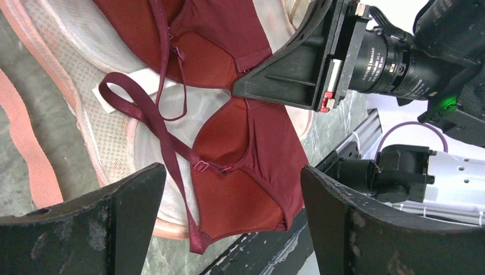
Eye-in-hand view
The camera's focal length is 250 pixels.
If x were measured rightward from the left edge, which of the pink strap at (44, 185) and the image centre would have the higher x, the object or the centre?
The centre
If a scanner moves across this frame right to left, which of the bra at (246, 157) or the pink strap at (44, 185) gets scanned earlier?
The bra
